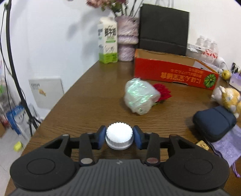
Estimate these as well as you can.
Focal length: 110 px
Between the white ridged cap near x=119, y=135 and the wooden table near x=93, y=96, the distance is 16.1 cm.
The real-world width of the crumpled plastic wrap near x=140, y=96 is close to 6.3 cm.
